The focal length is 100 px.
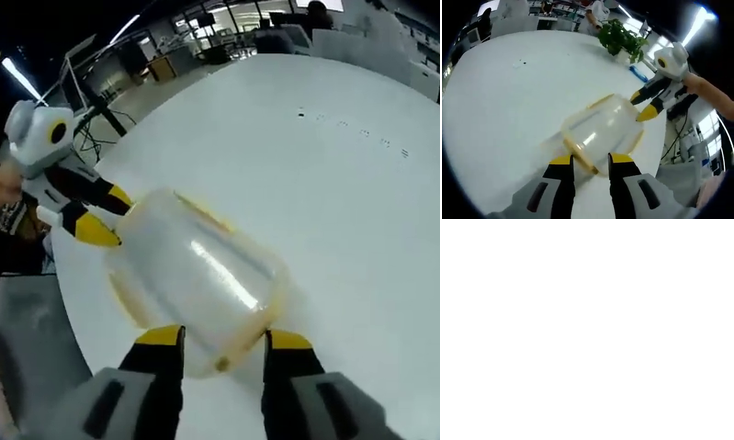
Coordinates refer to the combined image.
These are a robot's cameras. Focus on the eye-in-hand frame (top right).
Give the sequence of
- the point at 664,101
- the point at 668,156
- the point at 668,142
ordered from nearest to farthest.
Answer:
1. the point at 664,101
2. the point at 668,156
3. the point at 668,142

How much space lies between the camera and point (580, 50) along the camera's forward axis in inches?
19.61

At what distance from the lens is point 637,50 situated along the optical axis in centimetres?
51.6

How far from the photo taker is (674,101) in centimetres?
14.7

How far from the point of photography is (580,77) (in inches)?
12.96

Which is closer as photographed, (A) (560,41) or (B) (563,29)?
(A) (560,41)

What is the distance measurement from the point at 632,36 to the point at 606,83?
0.42m

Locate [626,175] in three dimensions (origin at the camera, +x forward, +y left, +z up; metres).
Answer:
(0.063, -0.029, -0.055)

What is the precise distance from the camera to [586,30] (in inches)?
40.25

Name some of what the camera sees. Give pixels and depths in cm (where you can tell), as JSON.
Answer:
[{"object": "potted green plant", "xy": [620, 38], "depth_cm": 44.8}, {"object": "white round table", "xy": [510, 105], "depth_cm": 16.6}, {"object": "clear plastic food container", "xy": [601, 130]}, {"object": "yellow latch", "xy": [579, 152], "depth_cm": 11.1}]

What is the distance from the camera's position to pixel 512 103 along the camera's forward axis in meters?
0.17

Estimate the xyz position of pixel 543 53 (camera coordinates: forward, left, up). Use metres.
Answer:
(0.337, 0.206, 0.246)

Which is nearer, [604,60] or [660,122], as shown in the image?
[660,122]

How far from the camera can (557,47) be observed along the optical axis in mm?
415

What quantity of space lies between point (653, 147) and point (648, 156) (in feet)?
0.16

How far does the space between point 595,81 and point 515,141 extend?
1.035ft

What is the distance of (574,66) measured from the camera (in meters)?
0.36

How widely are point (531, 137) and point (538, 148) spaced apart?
0.03m
